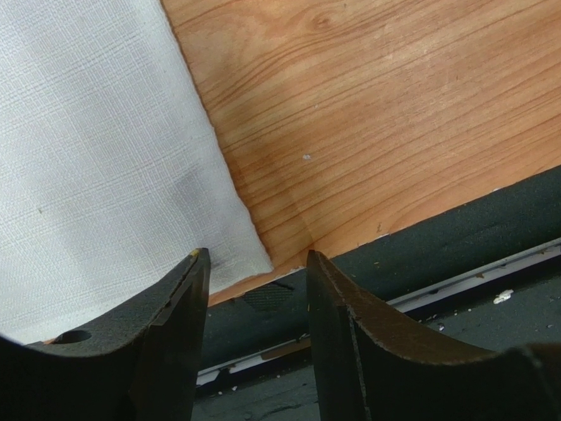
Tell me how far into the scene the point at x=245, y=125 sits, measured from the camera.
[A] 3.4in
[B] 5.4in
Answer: B
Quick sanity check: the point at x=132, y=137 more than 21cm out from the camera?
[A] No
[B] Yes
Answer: A
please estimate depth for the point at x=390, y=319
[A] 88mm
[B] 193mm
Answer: A
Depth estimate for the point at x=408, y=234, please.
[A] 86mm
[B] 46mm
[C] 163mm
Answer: C
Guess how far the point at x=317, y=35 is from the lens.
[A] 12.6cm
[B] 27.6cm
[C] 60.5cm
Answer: A
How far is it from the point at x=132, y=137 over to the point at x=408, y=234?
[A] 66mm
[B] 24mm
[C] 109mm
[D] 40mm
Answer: C
